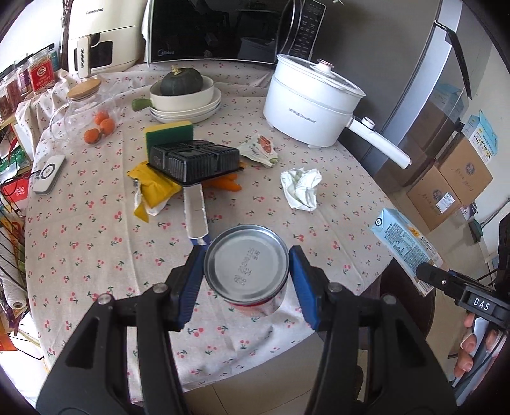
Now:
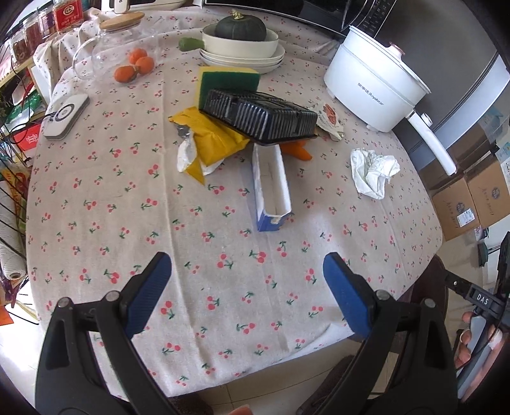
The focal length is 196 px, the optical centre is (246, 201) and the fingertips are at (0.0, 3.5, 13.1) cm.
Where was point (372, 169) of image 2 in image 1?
[298, 185]
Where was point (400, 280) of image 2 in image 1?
[352, 280]
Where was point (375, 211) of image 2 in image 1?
[313, 222]
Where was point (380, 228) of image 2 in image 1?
[320, 236]
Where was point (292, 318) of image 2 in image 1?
[235, 323]
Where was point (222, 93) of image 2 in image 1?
[159, 149]
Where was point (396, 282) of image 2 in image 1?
[347, 282]
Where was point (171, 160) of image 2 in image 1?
[131, 206]
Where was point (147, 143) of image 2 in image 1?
[112, 194]
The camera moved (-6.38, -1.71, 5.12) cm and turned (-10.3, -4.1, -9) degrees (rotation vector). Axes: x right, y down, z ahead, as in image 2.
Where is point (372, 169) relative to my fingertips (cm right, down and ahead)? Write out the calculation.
In image 1: (298, 185)
Lens distortion: too large to triangulate
Depth by eye ≈ 21.9 cm
Right of the camera ≈ 16.6 cm
Down from the camera ≈ -4.3 cm
From the fingertips = (right, down, depth) - fingertips = (16.6, -4.3, 21.9) - (0.0, 3.5, 13.1) = (16.6, -7.8, 8.8) cm
Would the fingertips close on that exact spot? no
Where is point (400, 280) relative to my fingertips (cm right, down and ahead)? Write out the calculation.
In image 1: (352, 280)
Lens distortion: too large to triangulate
Depth by eye ≈ 20.1 cm
Right of the camera ≈ 22.2 cm
Down from the camera ≈ 11.4 cm
From the fingertips = (right, down, depth) - fingertips = (22.2, 11.4, 20.1) - (0.0, 3.5, 13.1) = (22.2, 7.9, 7.0) cm
Would the fingertips close on that exact spot? no
